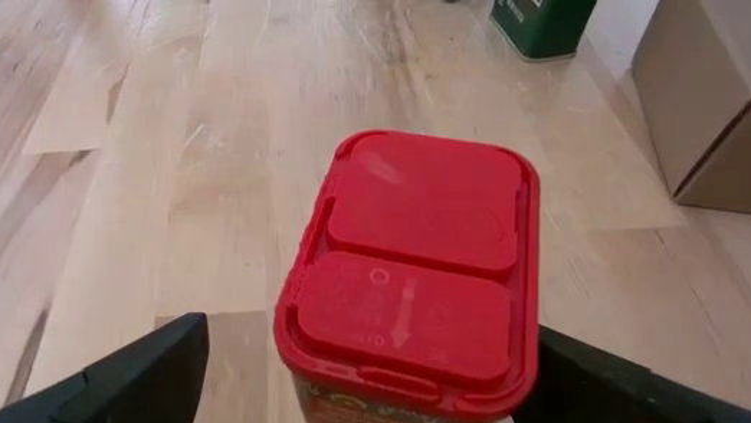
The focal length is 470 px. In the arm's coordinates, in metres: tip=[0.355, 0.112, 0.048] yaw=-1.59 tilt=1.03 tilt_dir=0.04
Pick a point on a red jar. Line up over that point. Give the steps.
Red jar: at (409, 311)
Going straight down, the gripper lands at: (356, 340)
Offset right in the picture ~ 0.009 m
Offset up in the picture ~ -0.010 m (as if seen from straight overhead; perspective puts the point's pixel above the landing spot)
Picture right, in the arm's axes = (cos(yaw), sin(yaw)) = (cos(-1.59), sin(-1.59)) = (-0.019, -1.000)
Picture up, in the arm's axes = (-sin(yaw), cos(yaw)) = (1.000, -0.019)
Move = offset right * picture right + offset up * picture up = 0.009 * (-0.019, -1.000) + (-0.010) * (1.000, -0.019) = (-0.010, -0.009) m
Target = tip + move = (0.355, 0.112) + (-0.010, -0.009) = (0.345, 0.103) m
Length of the move = sqrt((-0.010)**2 + (-0.009)**2) = 0.013 m
Already lined up (within 0.02 m)? 0.013 < 0.02, so yes
